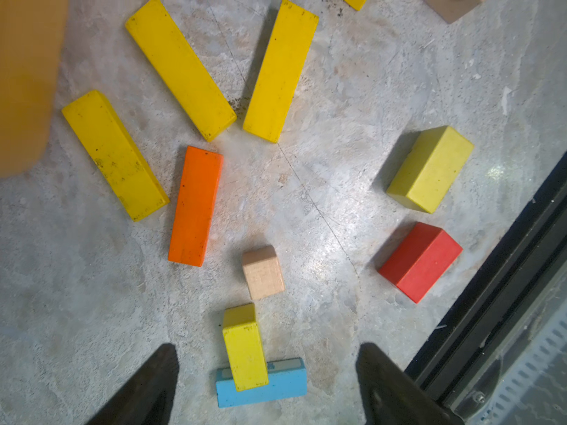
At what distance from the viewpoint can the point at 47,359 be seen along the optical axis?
0.198 meters

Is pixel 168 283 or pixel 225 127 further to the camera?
pixel 168 283

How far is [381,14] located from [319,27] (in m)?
0.052

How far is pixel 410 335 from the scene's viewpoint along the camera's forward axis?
0.254 metres

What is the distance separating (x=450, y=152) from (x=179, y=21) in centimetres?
22.8

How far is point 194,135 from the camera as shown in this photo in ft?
0.626

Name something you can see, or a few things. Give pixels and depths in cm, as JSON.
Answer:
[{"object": "plain wooden cube", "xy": [263, 272], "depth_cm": 18.7}, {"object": "small yellow brick", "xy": [245, 347], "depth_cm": 19.4}, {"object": "blue block", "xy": [285, 385], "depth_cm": 22.2}, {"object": "red brick", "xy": [420, 261], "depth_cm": 20.7}, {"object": "yellow bars", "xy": [179, 68], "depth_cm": 16.9}, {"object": "orange bar", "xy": [195, 205], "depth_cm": 18.6}]

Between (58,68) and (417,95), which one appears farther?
(417,95)

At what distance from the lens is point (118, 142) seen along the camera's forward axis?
17.0cm

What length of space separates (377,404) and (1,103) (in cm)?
22.2

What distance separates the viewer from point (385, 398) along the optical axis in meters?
0.077

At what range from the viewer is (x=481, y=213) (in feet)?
0.800

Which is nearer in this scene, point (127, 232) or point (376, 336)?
point (127, 232)

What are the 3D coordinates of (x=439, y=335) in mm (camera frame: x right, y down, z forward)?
(165, 123, 265)

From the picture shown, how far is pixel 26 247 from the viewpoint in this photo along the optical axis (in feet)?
0.596

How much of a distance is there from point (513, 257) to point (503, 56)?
0.176 m

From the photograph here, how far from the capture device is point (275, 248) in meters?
0.216

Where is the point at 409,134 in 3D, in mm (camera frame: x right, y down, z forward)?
(110, -64, 219)
